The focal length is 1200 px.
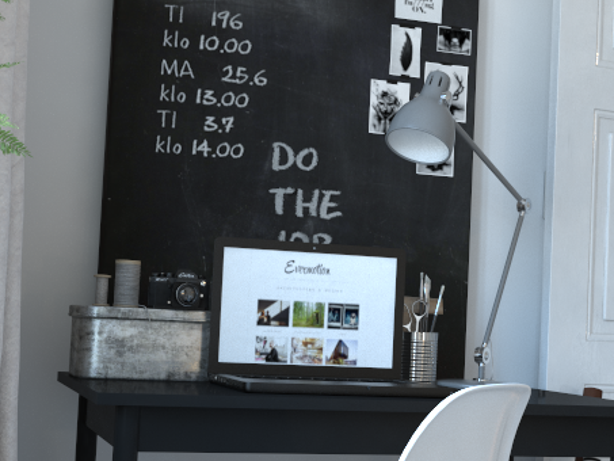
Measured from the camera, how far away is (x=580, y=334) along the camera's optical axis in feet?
10.2

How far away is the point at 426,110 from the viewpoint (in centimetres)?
259

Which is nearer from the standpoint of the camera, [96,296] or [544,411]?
[544,411]

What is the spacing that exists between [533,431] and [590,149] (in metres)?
0.99

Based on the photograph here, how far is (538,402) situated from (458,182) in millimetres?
840

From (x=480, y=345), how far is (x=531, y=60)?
79 centimetres

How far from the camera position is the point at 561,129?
3.09 m

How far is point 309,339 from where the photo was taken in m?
2.64

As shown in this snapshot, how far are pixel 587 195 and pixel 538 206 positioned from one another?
0.56 feet

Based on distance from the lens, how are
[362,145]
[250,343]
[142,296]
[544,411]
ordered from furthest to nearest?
[362,145] → [142,296] → [250,343] → [544,411]

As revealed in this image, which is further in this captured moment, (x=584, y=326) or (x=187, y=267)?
(x=584, y=326)

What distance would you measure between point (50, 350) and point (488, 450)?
137 cm

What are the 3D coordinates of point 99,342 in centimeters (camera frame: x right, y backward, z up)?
(-43, -251, -23)

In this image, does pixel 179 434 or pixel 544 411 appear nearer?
pixel 179 434

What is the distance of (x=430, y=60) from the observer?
10.2 ft

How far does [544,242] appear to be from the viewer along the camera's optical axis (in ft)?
10.1

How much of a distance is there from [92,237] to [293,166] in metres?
0.52

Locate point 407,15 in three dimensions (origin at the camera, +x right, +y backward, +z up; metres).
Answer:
(0.26, -3.10, 0.55)

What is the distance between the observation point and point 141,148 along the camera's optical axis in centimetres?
288

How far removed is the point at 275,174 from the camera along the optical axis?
2.97m

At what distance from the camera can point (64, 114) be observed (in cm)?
288

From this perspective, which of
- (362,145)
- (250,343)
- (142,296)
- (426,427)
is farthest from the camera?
(362,145)

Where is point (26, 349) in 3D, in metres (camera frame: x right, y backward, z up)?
(-0.66, -2.82, -0.28)
